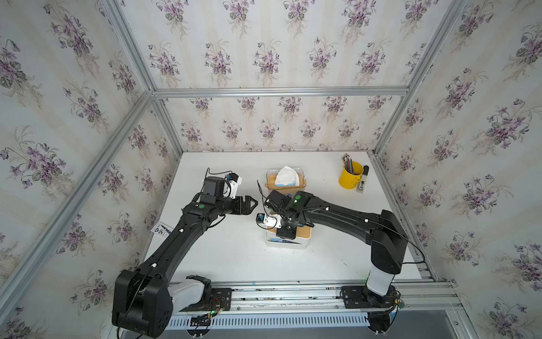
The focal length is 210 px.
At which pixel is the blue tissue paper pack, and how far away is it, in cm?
(286, 176), 98.4 cm
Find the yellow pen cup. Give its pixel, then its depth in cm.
(347, 180), 100.3 cm
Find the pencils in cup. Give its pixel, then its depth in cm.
(347, 160), 97.0 cm
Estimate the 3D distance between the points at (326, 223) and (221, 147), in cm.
88.1
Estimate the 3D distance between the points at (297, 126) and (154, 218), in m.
0.870
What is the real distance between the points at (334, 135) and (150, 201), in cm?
102.4
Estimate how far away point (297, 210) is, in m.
0.569
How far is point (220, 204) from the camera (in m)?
0.672
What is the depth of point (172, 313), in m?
0.447
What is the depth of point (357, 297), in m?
0.748
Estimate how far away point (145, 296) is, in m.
0.384
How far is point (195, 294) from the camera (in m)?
0.619
